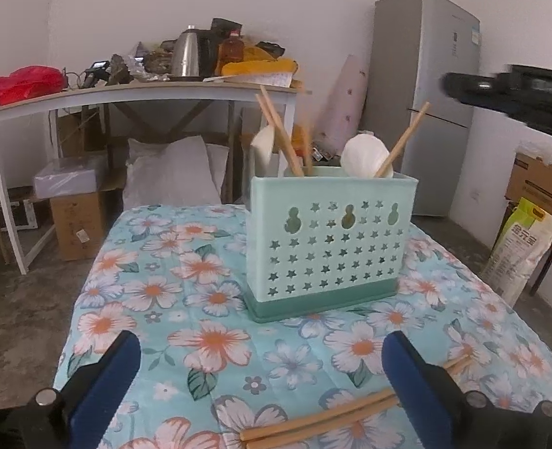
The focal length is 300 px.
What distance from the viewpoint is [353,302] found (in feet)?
1.016

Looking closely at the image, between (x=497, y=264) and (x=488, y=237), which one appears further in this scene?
(x=488, y=237)

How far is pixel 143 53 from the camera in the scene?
4.682 feet

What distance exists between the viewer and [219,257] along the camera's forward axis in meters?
0.371

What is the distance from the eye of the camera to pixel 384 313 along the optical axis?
0.294m

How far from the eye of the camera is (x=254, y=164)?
0.268 meters

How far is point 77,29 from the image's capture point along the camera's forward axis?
4.865ft

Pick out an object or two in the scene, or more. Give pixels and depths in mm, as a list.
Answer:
- white spoon (360, 156): 298 mm
- floral tablecloth (179, 296): 291 mm
- mint utensil holder (329, 245): 282 mm

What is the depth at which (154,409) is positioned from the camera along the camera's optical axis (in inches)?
6.57

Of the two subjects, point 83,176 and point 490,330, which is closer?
point 490,330

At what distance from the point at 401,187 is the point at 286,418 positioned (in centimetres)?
23.9

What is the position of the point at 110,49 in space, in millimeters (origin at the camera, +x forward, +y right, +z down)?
(1616, -1123, -1270)

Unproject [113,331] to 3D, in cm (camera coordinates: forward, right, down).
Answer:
(22.2, -14.1, 9.1)

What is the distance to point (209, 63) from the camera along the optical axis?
2.985ft

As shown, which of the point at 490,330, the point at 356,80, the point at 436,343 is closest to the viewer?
the point at 436,343

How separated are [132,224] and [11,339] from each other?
0.765m

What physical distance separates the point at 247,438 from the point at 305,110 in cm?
222.6

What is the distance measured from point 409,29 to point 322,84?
0.798 m
